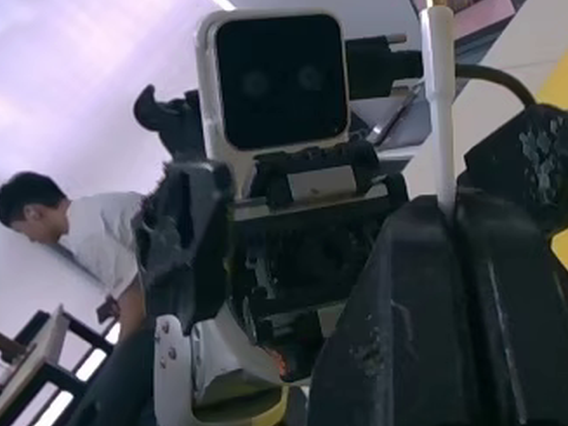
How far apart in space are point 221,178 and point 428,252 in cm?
9.7

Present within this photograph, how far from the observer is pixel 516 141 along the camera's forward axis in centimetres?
15.1

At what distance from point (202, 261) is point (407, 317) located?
107 mm

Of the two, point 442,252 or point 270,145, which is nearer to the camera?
point 442,252

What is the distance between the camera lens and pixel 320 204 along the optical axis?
189mm

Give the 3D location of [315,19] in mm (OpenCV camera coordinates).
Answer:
(10, -62, 211)

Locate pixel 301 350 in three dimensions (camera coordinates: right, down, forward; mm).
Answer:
(5, 36, 183)

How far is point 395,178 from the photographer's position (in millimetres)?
201

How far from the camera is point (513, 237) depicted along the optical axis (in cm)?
7.7

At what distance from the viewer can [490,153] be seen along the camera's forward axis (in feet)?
0.527

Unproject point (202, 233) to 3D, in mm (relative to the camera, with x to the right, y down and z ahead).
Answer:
(-19, 5, 167)

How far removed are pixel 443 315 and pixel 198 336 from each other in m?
0.230

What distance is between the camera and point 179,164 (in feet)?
0.607

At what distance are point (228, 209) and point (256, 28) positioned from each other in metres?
0.071

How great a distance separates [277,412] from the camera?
1.034 ft

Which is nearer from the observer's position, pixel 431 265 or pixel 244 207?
pixel 431 265

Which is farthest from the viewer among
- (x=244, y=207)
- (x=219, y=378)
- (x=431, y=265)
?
(x=219, y=378)

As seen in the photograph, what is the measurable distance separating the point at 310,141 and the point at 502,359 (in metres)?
0.159

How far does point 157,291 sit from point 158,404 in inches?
5.65

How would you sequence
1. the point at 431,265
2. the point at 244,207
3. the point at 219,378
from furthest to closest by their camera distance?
the point at 219,378 > the point at 244,207 > the point at 431,265

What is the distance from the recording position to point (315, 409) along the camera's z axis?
0.065 m

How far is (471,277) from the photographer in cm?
7.5
